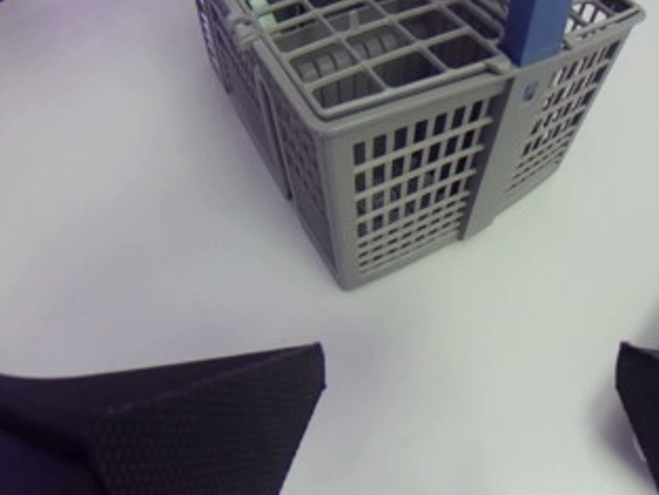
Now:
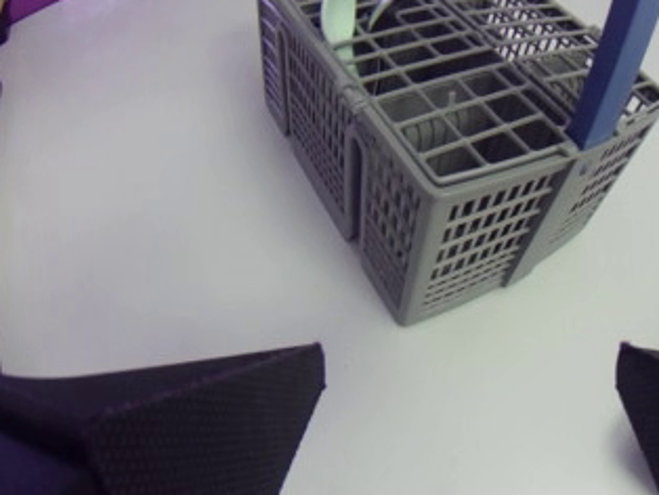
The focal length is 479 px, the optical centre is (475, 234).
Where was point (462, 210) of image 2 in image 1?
[372, 149]
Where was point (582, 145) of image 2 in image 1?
[518, 60]
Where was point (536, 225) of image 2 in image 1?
[482, 164]
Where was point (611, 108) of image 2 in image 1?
[550, 9]
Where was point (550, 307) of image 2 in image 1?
[519, 261]
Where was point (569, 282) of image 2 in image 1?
[542, 231]
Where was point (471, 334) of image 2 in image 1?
[425, 297]
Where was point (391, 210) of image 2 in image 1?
[305, 159]
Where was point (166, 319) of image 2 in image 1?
[106, 301]
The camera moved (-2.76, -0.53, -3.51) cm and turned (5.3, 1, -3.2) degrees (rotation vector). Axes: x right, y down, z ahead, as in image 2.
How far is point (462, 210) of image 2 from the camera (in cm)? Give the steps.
In image 1: (372, 149)
Lens distortion: small
With the camera's turn undone = (372, 149) rotated by (-5.3, -1, 3.2) degrees = (368, 188)
Parallax in x = 368 − 462 = -94 px
Pixels from centre = 368 − 475 = -107 px
Depth = (focal length × move right − pixels from centre × move ahead) / parallax = (479 × (-2.76) − (-107) × (-3.51)) / (-94) = (-1322.04 − 375.57) / (-94) = -1697.61 / (-94) = 18.1 cm
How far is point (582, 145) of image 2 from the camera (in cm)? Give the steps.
In image 1: (518, 60)
Lens distortion: too large to triangulate
Depth ≈ 18.0 cm
